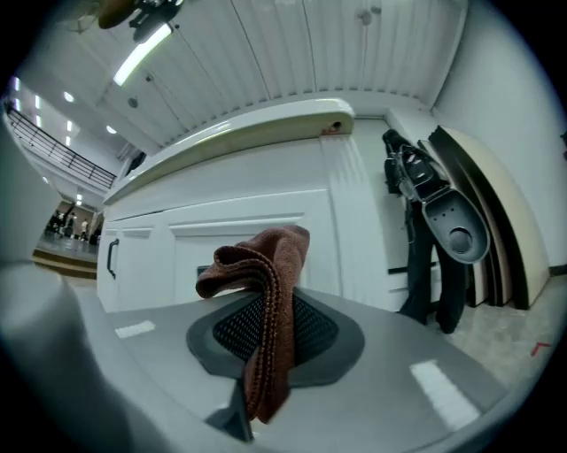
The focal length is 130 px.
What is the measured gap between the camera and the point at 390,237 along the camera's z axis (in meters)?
0.955

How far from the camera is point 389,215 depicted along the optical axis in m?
1.012

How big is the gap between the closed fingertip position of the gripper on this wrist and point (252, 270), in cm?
3.1

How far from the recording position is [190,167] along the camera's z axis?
0.232 m

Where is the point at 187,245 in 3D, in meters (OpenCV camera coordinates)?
(-0.152, 0.037, 0.185)

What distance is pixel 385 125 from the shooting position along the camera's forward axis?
1.395 m

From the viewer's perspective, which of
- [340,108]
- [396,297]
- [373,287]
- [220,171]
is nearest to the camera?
[373,287]

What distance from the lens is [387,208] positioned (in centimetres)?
103.3

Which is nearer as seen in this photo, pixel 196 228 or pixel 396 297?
pixel 196 228

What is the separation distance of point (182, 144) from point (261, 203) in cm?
21.8

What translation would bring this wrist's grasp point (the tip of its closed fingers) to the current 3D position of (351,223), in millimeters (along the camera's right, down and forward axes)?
(82, -52, 30)

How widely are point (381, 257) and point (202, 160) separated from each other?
0.322m

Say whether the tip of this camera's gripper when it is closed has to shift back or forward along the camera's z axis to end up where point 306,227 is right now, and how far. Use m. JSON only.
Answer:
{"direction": "forward", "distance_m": 0.040}

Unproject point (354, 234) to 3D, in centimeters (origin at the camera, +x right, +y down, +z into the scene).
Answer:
(7.7, 1.3, 13.3)

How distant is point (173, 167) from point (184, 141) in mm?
66

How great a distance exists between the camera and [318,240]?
0.141m

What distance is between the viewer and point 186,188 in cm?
21.5

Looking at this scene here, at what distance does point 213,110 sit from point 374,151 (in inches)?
103.38

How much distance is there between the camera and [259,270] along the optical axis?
8.9cm

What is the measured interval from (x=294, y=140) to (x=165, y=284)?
323 millimetres

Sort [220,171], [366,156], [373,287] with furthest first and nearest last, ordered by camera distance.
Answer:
[366,156] > [220,171] > [373,287]

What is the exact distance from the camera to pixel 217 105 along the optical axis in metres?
1.699

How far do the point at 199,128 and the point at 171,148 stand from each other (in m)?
2.843

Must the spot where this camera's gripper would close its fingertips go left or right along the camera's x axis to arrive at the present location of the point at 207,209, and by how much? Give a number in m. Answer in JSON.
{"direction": "left", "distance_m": 0.104}

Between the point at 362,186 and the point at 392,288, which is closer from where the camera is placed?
the point at 362,186

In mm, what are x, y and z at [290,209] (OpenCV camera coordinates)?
(8, -15, 153)

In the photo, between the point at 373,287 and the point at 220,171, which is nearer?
the point at 373,287
